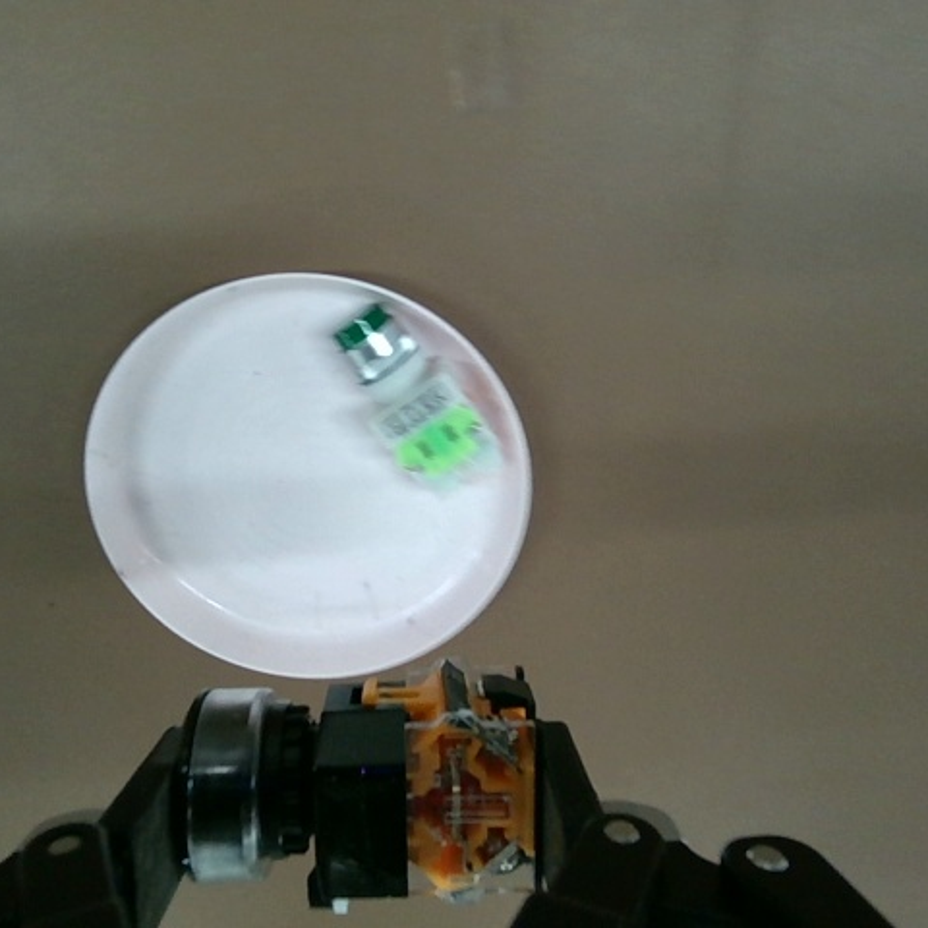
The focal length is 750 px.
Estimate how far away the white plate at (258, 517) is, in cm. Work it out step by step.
Physical span ≈ 18.6 cm
Edges: (90, 432), (526, 519)
Apparent span = sqrt((526 - 90)^2 + (519 - 432)^2) = 445 px
Distance = focal length * physical span / apparent span = 750 * 18.6 / 445 = 31.3 cm
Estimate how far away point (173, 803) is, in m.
0.14
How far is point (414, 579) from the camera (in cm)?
35.1
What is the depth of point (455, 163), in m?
0.29
